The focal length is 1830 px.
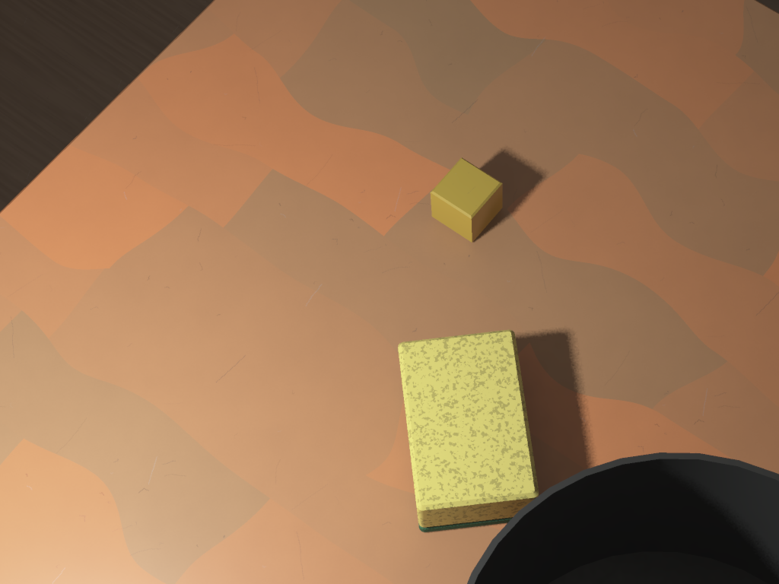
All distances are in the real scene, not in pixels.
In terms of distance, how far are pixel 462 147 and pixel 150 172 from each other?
17.6 centimetres

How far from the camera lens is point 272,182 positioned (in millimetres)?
1018

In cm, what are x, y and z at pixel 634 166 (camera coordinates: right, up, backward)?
(13.5, 6.9, -101.0)

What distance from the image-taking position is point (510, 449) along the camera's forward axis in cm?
90.0

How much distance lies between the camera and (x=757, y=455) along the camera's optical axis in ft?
3.04

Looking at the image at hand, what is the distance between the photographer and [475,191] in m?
0.98

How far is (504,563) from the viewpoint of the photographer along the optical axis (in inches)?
32.28

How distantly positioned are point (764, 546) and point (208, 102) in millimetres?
408

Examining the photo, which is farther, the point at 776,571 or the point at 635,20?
the point at 635,20

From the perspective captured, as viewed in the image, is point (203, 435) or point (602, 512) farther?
point (203, 435)

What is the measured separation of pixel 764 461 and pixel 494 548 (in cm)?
19.9

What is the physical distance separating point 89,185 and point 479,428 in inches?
10.82

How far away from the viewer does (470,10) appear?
106.7cm

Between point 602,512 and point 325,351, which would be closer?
point 602,512

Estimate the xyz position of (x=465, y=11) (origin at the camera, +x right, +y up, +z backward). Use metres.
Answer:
(0.044, 0.164, -1.067)

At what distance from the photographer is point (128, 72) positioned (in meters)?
2.10

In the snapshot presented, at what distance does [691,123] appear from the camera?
1022mm

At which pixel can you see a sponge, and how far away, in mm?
(467, 430), 906 mm
